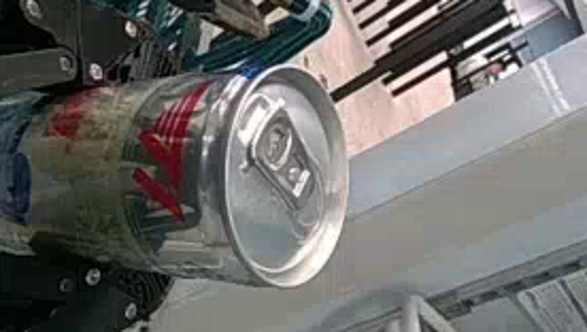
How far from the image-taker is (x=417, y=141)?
0.201 m

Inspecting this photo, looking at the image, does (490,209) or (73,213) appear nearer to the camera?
(73,213)

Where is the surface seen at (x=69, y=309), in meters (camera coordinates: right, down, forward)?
(-0.059, 0.038, 0.128)

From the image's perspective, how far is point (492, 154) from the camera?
0.177 meters

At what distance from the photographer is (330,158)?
0.140 m

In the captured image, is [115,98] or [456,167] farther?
[456,167]

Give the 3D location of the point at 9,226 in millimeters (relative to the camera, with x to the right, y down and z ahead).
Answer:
(-82, 18, 141)

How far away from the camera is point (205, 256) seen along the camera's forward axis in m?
0.113

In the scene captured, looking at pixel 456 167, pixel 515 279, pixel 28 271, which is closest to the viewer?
pixel 28 271

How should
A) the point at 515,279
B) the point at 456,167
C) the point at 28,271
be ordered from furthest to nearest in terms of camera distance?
the point at 515,279 → the point at 456,167 → the point at 28,271

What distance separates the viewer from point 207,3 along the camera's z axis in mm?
182

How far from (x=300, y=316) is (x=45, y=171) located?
0.167 metres

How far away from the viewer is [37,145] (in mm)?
133

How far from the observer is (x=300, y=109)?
0.426 ft

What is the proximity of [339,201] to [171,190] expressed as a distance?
54 millimetres

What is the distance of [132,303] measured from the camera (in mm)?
147

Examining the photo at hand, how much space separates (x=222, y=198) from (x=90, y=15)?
7.3cm

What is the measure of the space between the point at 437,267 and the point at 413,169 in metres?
0.059

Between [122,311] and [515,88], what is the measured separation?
166 mm

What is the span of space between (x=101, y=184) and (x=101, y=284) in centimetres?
3.4

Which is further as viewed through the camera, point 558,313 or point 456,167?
point 558,313

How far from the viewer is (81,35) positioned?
13.4cm

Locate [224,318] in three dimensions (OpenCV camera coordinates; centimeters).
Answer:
(-3.8, 8.5, 26.2)
